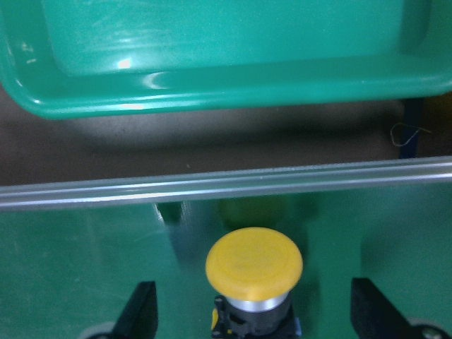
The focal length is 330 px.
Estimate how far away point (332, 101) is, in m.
0.17
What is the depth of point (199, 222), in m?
0.15
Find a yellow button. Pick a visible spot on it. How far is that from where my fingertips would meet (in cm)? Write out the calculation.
Where the fingertips would meet: pixel (251, 287), depth ~ 16.0 cm
Yellow button: pixel (255, 263), depth ~ 13.4 cm
Ahead = object depth - fingertip depth = 13.4 - 16.0 = -2.6 cm
Right of the fingertips ~ 0.0 cm
Down from the fingertips ~ -2.0 cm
Total distance = sqrt(ahead**2 + right**2 + down**2) = sqrt((-2.6)**2 + 0.0**2 + (-2.0)**2) = 3.3 cm
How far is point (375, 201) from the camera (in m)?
0.15
